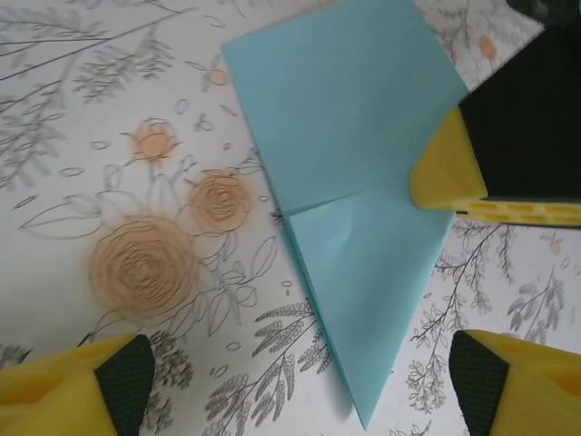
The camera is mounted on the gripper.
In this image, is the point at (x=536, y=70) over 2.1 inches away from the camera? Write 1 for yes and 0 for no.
1
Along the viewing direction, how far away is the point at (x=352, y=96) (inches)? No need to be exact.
7
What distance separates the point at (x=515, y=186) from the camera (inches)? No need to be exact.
4
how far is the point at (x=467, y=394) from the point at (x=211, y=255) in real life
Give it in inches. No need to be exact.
4
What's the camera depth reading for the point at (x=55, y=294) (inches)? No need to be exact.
5
